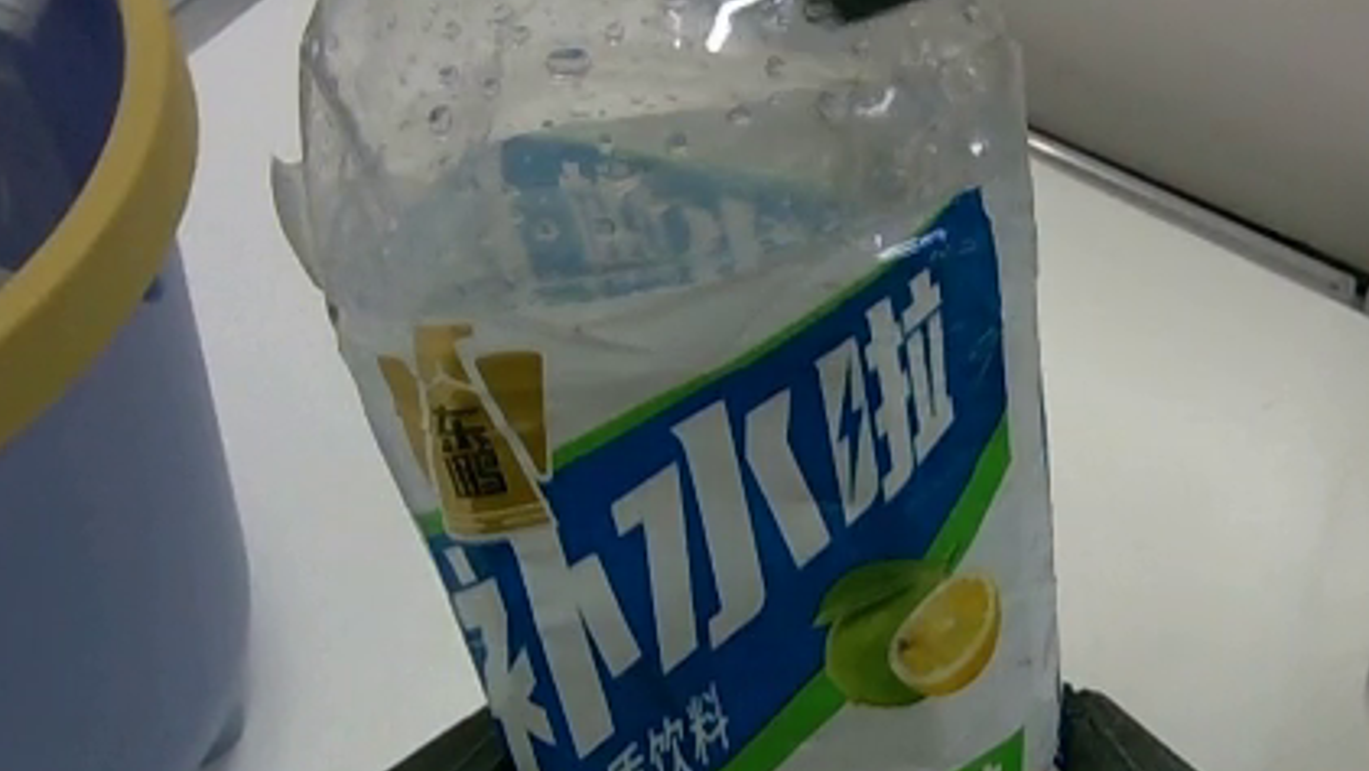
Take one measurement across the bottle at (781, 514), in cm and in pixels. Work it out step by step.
True size ≈ 5.5 cm
Opposite edges: (428, 537), (1044, 497)
Apparent size = sqrt((1044 - 428)^2 + (537 - 497)^2) = 617 px
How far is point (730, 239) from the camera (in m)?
0.100
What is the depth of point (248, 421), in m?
0.549
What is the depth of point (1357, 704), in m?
0.596
